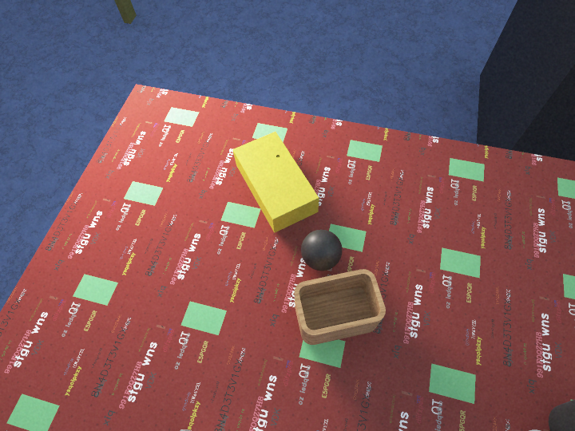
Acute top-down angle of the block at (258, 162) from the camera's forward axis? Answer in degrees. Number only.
24
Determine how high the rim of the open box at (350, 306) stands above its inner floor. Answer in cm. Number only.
5.5
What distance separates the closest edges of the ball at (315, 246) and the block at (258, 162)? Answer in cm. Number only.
3.9
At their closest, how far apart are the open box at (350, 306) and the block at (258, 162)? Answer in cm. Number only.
10.5
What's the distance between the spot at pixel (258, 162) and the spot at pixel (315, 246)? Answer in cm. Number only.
16.7
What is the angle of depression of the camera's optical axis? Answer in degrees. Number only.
62
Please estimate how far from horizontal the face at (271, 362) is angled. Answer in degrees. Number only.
0
